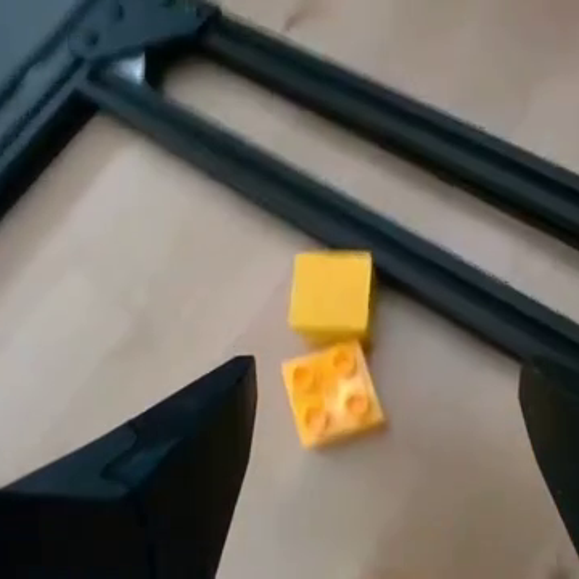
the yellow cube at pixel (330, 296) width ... 3.2 centimeters
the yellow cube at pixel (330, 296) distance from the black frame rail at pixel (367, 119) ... 9.4 centimeters
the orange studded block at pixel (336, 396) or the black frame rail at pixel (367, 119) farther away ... the black frame rail
